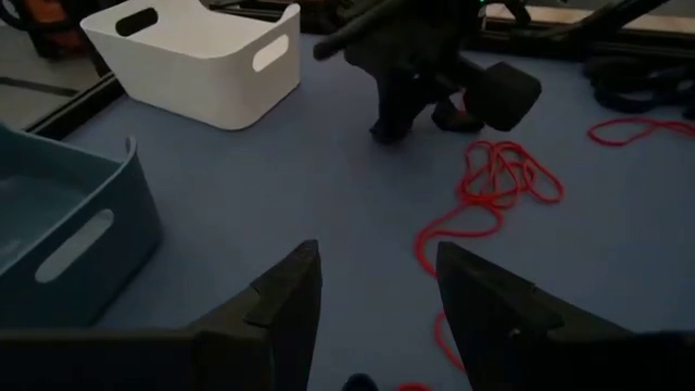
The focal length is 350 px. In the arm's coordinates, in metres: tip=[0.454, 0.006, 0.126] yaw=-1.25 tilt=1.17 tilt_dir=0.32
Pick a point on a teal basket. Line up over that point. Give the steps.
Teal basket: at (60, 235)
Going straight down, the gripper lands: below the image
Offset right in the image: about -0.155 m
Offset up in the image: about 0.047 m
Image right, in the arm's axes = (cos(yaw), sin(yaw)) = (cos(-1.25), sin(-1.25)) = (0.315, -0.949)
Image up, in the arm's axes = (-sin(yaw), cos(yaw)) = (0.949, 0.315)
Move = offset right * image right + offset up * image up = -0.155 * (0.315, -0.949) + 0.047 * (0.949, 0.315) = (-0.004, 0.162) m
New position = tip + move = (0.454, 0.006) + (-0.004, 0.162) = (0.450, 0.168) m
Length of the move = sqrt((-0.004)^2 + 0.162^2) = 0.162 m
Lined up before moving (within 0.02 m)? 0.162 >= 0.02, so no
